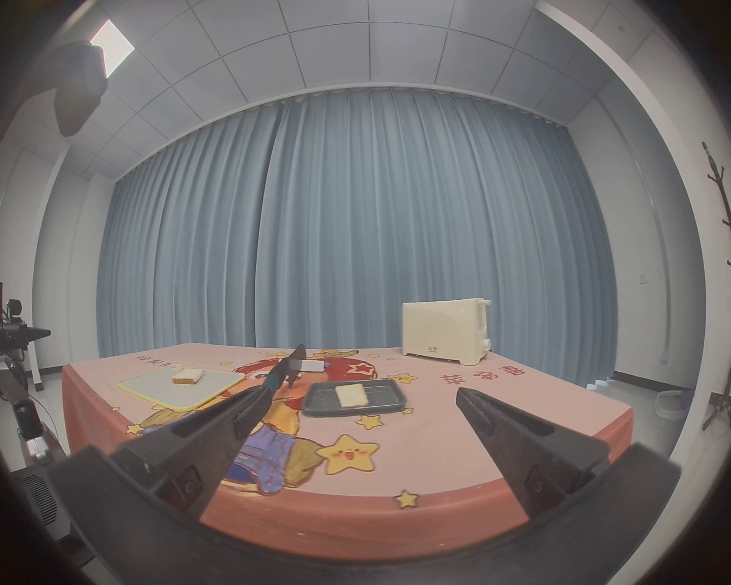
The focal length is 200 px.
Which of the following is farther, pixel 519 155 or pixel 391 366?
pixel 519 155

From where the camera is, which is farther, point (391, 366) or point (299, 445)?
point (391, 366)

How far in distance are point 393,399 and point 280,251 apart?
1186 millimetres

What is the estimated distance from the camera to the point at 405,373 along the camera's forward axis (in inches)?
16.22

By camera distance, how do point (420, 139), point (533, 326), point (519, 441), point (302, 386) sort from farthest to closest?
point (420, 139), point (533, 326), point (302, 386), point (519, 441)

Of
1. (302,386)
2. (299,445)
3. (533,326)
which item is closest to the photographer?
(299,445)

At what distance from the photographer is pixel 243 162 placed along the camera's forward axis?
1243 millimetres

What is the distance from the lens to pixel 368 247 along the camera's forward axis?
117.6cm

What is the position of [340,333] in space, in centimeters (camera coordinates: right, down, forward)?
(-15.0, 23.3, 115.8)

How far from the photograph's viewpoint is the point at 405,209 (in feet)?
3.872

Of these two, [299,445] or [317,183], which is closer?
[299,445]

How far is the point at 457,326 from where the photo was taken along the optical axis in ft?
1.455

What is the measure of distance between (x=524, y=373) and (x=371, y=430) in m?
0.328

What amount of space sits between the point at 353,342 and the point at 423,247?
0.709 meters

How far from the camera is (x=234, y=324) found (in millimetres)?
1183

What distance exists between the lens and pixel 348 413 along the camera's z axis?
250mm

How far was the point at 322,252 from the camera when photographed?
118.7 centimetres

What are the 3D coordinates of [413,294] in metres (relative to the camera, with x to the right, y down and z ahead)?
(0.279, 0.003, 1.141)

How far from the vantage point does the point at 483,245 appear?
115.5 centimetres

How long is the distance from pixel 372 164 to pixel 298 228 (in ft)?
2.193

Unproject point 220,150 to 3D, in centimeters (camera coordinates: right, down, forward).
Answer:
(-132.7, -130.9, 130.6)

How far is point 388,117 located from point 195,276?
194.4 cm

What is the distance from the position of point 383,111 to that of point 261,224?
4.341 feet
